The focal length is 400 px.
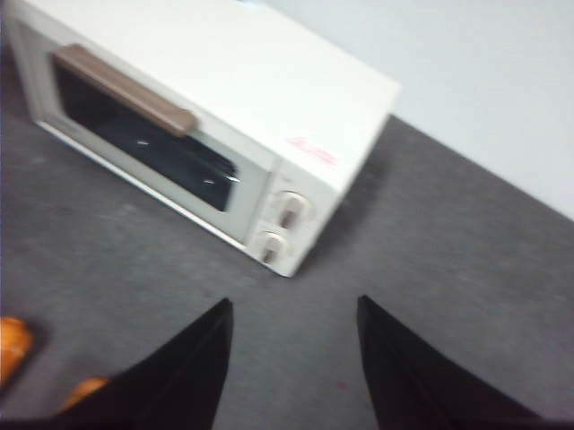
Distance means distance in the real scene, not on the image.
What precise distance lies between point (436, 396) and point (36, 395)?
418 mm

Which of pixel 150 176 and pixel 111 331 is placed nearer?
pixel 111 331

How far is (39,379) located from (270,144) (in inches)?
12.06

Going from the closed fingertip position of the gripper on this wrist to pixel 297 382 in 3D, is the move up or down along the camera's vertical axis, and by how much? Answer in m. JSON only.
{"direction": "down", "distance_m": 0.159}

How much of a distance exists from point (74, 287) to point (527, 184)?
2.552 feet

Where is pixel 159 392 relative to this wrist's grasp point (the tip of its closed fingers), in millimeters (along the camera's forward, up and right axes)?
(-50, -3, -25)

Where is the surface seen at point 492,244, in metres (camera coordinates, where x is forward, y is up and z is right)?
(0.682, -0.051, 0.334)

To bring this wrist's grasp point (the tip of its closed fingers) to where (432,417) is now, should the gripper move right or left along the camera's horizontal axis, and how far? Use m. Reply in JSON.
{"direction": "right", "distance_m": 0.023}

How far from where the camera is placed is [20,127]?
1.718 feet

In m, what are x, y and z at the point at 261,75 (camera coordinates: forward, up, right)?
(0.406, 0.139, -0.033)

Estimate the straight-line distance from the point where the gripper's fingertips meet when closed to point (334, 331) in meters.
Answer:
0.398

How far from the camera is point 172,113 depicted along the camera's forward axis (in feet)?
1.170

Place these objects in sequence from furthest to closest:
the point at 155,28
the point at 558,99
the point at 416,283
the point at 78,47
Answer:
the point at 558,99 → the point at 416,283 → the point at 155,28 → the point at 78,47

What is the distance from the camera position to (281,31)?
0.463 m

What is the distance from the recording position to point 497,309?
605mm

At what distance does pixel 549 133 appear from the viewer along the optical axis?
69.9cm

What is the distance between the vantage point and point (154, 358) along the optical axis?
8.5 centimetres

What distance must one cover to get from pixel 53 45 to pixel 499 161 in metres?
0.737

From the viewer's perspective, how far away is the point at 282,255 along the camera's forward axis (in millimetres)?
458

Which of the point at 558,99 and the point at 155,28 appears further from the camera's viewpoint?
the point at 558,99

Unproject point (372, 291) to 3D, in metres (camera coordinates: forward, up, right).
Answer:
(0.553, -0.107, 0.107)

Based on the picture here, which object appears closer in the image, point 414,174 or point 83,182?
point 83,182

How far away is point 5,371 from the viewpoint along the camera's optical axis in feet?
1.127

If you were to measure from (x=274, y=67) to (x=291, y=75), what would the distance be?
1.8 cm

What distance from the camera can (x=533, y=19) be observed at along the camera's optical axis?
1.965 ft

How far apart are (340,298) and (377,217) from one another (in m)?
0.164

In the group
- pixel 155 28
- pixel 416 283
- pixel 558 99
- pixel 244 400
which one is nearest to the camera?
pixel 155 28
